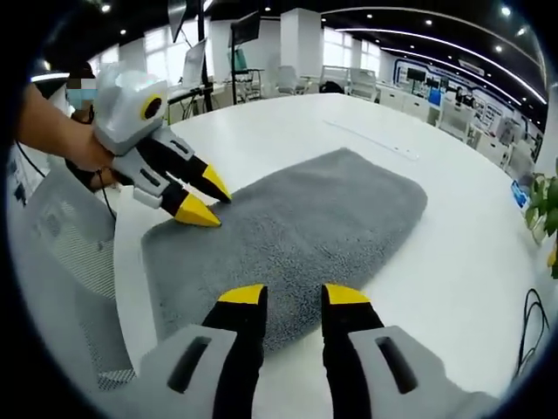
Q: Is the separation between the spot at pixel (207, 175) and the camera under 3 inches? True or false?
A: false
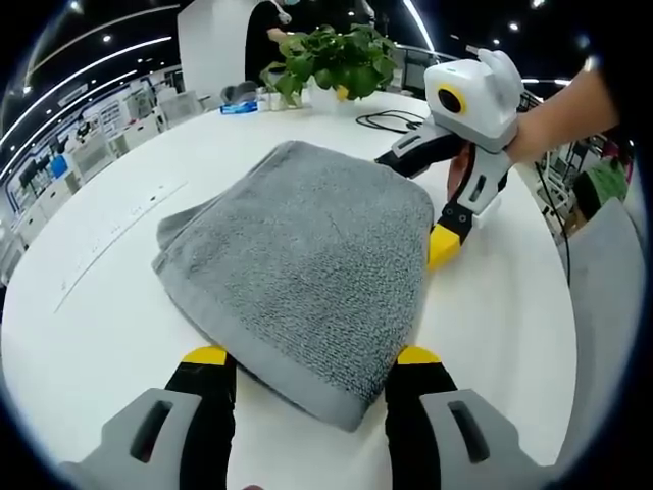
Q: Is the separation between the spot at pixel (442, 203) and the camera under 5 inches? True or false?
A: false
